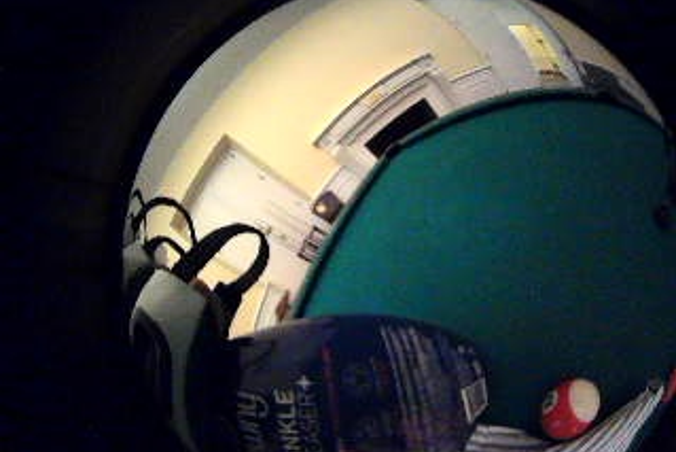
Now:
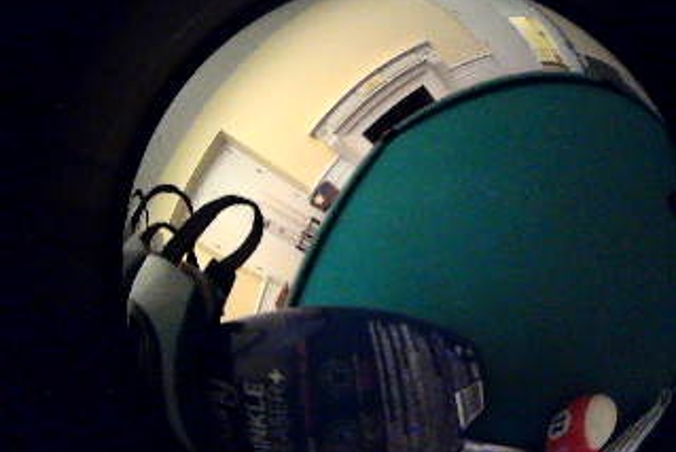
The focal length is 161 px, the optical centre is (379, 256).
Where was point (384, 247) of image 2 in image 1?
[391, 257]
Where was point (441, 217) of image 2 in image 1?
[445, 230]
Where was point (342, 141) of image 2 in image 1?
[344, 151]
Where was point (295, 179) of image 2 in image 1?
[297, 187]
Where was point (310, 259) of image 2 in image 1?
[316, 271]
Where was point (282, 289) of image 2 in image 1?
[283, 296]
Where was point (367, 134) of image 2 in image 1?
[369, 145]
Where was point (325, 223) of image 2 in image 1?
[331, 237]
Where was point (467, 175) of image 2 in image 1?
[468, 191]
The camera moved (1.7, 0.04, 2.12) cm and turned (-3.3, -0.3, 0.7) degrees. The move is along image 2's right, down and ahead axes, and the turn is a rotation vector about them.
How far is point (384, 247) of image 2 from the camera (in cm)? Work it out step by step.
Match in image 1: (391, 257)
Lens distortion: small
Without the rotation = (391, 257) rotated by (3.3, 0.3, -0.7) degrees = (392, 248)
Parallax in x = 392 - 384 = 8 px, too small to triangulate
Estimated depth: about 31.6 cm
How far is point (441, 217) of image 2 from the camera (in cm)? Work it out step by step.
Match in image 1: (445, 230)
Lens distortion: small
Without the rotation = (445, 230) rotated by (3.3, 0.3, -0.7) degrees = (446, 219)
Parallax in x = 446 - 441 = 5 px, too small to triangulate
Estimated depth: about 23.7 cm
